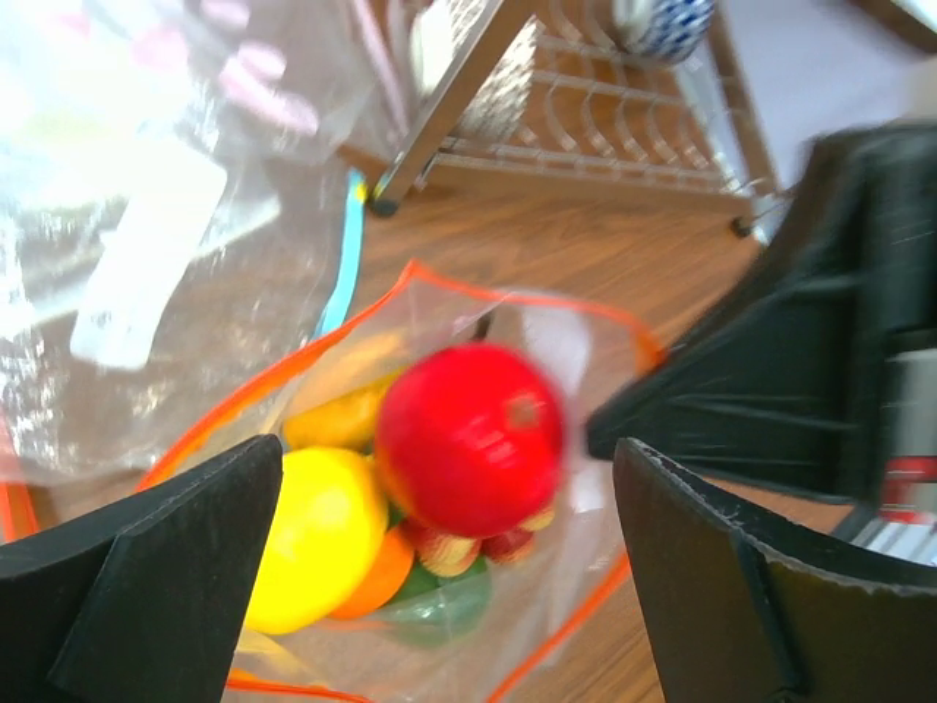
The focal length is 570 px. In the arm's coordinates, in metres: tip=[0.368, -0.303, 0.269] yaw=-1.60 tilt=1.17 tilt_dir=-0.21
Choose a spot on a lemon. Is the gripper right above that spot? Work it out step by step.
Lemon: pixel (311, 538)
Where the gripper would land: (361, 478)
Gap right in the picture ~ -0.019 m
Gap up in the picture ~ -0.024 m
Picture right, in the arm's axes = (cos(yaw), sin(yaw)) = (cos(-1.60), sin(-1.60)) = (-0.029, -1.000)
Picture up, in the arm's axes = (-sin(yaw), cos(yaw)) = (1.000, -0.029)
Move = gap right * picture right + gap up * picture up = -0.019 * (-0.029, -1.000) + (-0.024) * (1.000, -0.029) = (-0.023, 0.020) m
Target = tip + move = (0.368, -0.303) + (-0.023, 0.020) = (0.345, -0.283) m
Length of the move = sqrt((-0.023)**2 + 0.020**2) = 0.030 m
Lined up (within 0.02 m)? 0.030 >= 0.02, so no
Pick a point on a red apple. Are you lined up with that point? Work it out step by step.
Red apple: pixel (469, 441)
Where the gripper would land: (361, 478)
Gap right in the picture ~ 0.026 m
Gap up in the picture ~ 0.011 m
Picture right, in the arm's axes = (cos(yaw), sin(yaw)) = (cos(-1.60), sin(-1.60)) = (-0.029, -1.000)
Picture up, in the arm's axes = (-sin(yaw), cos(yaw)) = (1.000, -0.029)
Move = gap right * picture right + gap up * picture up = 0.026 * (-0.029, -1.000) + 0.011 * (1.000, -0.029) = (0.010, -0.026) m
Target = tip + move = (0.368, -0.303) + (0.010, -0.026) = (0.378, -0.329) m
Length of the move = sqrt(0.010**2 + (-0.026)**2) = 0.028 m
Lined up (within 0.02 m)? 0.028 >= 0.02, so no
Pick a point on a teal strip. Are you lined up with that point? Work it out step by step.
Teal strip: pixel (347, 249)
Where the gripper would land: (361, 478)
Gap right in the picture ~ 0.008 m (measured parallel to the ground, though from here the point appears left of the landing spot)
Gap up in the picture ~ 0.167 m
Picture right, in the arm's axes = (cos(yaw), sin(yaw)) = (cos(-1.60), sin(-1.60)) = (-0.029, -1.000)
Picture up, in the arm's axes = (-sin(yaw), cos(yaw)) = (1.000, -0.029)
Move = gap right * picture right + gap up * picture up = 0.008 * (-0.029, -1.000) + 0.167 * (1.000, -0.029) = (0.167, -0.013) m
Target = tip + move = (0.368, -0.303) + (0.167, -0.013) = (0.535, -0.316) m
Length of the move = sqrt(0.167**2 + (-0.013)**2) = 0.168 m
Lined up (within 0.02 m)? 0.168 >= 0.02, so no
